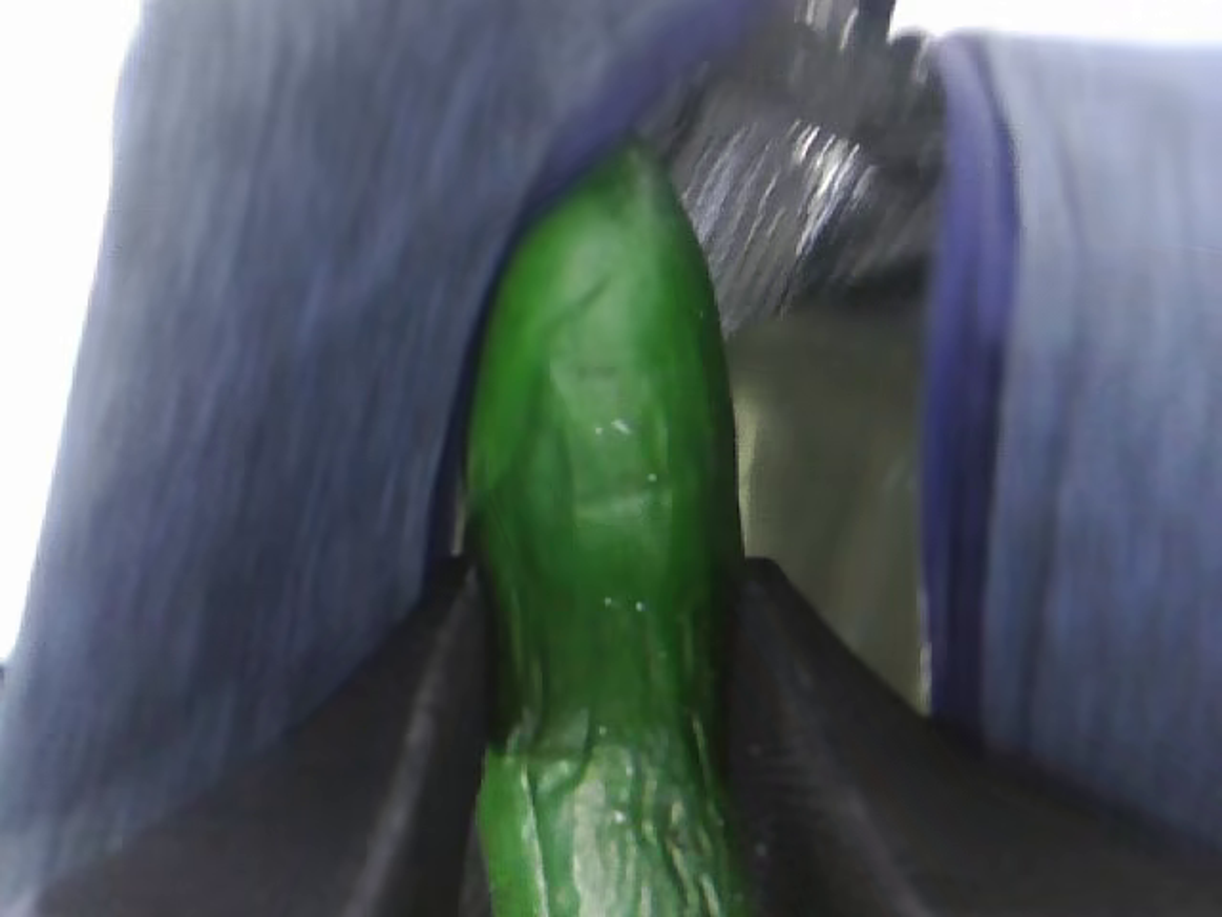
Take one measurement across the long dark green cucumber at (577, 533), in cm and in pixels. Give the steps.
True size ≈ 3.2 cm
Edges: (470, 534), (739, 532)
Apparent size = sqrt((739 - 470)^2 + (534 - 532)^2) = 269 px
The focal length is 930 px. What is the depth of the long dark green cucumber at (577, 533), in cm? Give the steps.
Distance = focal length * true size / apparent size = 930 * 3.2 / 269 = 11.1 cm
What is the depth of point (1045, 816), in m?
0.07
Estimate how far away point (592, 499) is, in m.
0.10
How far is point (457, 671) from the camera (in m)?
0.09
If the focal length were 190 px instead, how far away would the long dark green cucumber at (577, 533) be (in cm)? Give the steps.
Distance = focal length * true size / apparent size = 190 * 3.2 / 269 = 2.3 cm
